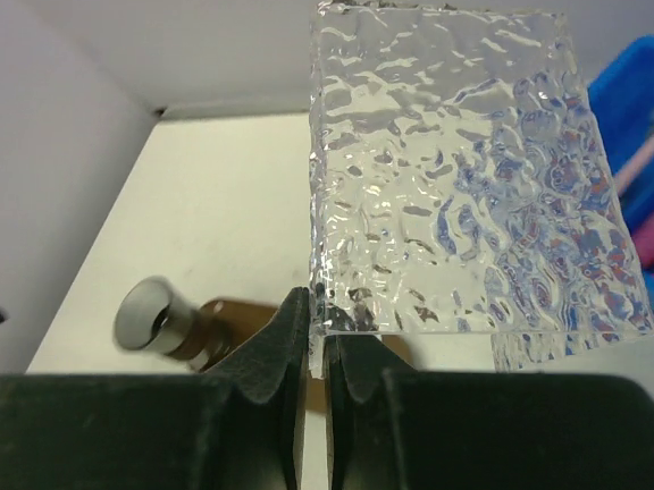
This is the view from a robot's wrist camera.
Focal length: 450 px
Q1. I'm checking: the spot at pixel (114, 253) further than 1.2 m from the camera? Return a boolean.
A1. false

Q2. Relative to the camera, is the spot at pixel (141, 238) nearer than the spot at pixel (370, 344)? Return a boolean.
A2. false

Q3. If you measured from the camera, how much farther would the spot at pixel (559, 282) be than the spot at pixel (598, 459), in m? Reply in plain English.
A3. by 0.073 m

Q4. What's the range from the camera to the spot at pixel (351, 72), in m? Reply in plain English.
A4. Around 0.123 m.

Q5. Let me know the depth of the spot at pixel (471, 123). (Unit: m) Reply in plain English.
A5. I'd estimate 0.118 m.

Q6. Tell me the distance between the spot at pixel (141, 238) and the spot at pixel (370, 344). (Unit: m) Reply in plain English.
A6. Roughly 0.743 m.

